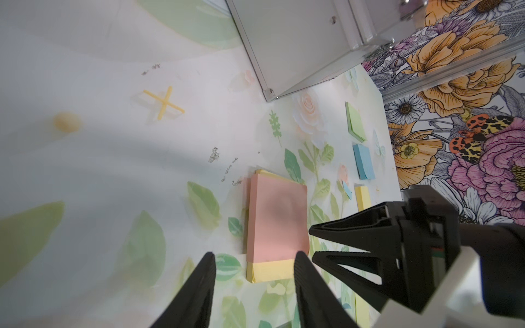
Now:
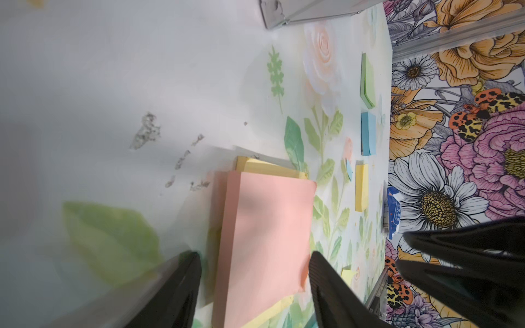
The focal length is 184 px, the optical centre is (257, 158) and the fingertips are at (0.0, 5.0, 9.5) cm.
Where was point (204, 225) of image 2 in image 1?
[239, 205]
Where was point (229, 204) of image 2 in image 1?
[252, 193]
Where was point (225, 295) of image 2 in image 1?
[253, 245]
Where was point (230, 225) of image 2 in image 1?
[253, 204]
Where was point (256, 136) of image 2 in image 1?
[265, 160]
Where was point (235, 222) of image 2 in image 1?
[256, 201]
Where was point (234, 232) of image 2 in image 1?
[256, 207]
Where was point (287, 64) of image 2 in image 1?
[282, 118]
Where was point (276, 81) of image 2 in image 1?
[275, 128]
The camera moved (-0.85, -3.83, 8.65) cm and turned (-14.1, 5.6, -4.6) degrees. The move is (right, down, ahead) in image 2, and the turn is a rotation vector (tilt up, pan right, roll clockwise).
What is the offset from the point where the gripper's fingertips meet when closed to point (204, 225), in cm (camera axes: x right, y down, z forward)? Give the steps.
Match in image 1: (239, 205)
Lens distortion: small
With the camera's turn undone = (239, 205) rotated by (14.1, -5.6, 4.6) degrees = (220, 157)
Shift in y = 157 − 225 = -68 px
Pixels from centre = 157 − 158 = -1 px
Depth = (focal length × move down − pixels from centre × move ahead) / shift = (184 × (-3.83) − (-1) × 8.65) / (-68) = (-704.72 − (-8.65)) / (-68) = -696.07 / (-68) = 10.2 cm
Right of the camera ≈ -2.9 cm
Down from the camera ≈ 3.4 cm
From the fingertips = (right, down, depth) − fingertips = (-2.9, 3.4, 10.2) − (0.0, 5.0, 9.5) = (-2.9, -1.6, 0.7) cm
If I closed now, would that point be between the fingertips? maybe
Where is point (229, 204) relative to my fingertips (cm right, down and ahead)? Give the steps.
Match in image 1: (252, 193)
Lens distortion: small
With the camera's turn undone = (252, 193) rotated by (14.1, -5.6, 4.6) degrees = (233, 146)
Shift in y = 146 − 204 = -58 px
Pixels from centre = 146 − 158 = -12 px
Depth = (focal length × move down − pixels from centre × move ahead) / shift = (184 × (-3.83) − (-12) × 8.65) / (-58) = (-704.72 − (-103.8)) / (-58) = -600.92 / (-58) = 10.4 cm
Right of the camera ≈ -1.5 cm
Down from the camera ≈ 2.4 cm
From the fingertips = (right, down, depth) − fingertips = (-1.5, 2.4, 10.4) − (0.0, 5.0, 9.5) = (-1.5, -2.6, 0.9) cm
If I closed now, would that point be between the fingertips? no
